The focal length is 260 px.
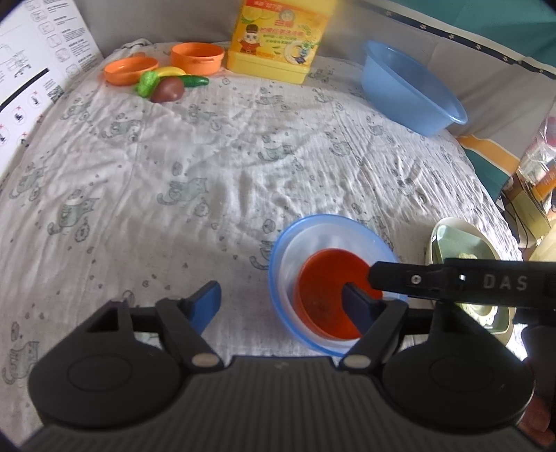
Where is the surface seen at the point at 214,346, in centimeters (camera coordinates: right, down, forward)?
(-4.4, 8.3, 15.6)

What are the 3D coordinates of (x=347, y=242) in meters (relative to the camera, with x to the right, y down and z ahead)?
(0.045, 0.013, 0.170)

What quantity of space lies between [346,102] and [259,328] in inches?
16.09

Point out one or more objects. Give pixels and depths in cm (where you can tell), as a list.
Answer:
- cat-print sheet (209, 167): 24.7 cm
- clear blue-rimmed bowl (296, 244)

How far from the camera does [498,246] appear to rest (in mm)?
335

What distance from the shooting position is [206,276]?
0.605 feet

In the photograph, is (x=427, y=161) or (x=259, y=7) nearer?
(x=259, y=7)

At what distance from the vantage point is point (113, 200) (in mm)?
196

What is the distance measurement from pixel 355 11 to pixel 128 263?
0.650 metres

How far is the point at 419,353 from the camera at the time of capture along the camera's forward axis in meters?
0.058

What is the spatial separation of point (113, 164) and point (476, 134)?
846 millimetres

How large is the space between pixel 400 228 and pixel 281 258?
0.187m

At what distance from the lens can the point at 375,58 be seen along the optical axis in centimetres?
38.6

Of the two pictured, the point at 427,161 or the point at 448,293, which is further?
the point at 427,161

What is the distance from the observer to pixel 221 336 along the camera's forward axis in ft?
0.532

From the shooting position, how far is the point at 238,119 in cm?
30.9

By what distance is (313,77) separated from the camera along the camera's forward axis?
1.540ft

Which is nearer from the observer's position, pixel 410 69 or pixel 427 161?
pixel 427 161
